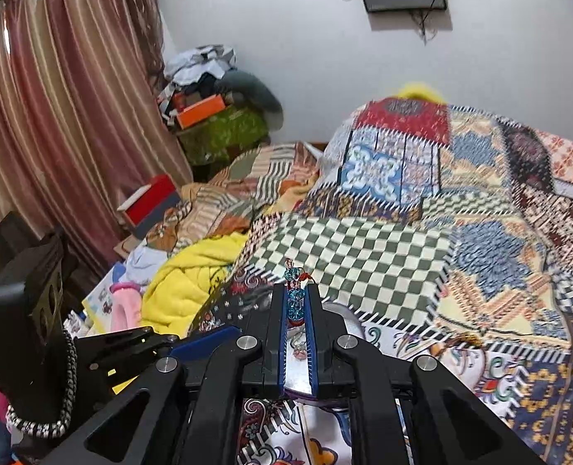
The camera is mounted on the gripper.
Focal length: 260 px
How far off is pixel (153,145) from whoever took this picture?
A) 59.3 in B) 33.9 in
A) 59.3 in

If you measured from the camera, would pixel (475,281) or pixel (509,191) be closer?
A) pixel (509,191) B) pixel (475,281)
B) pixel (475,281)

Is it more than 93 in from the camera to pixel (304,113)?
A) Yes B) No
B) No

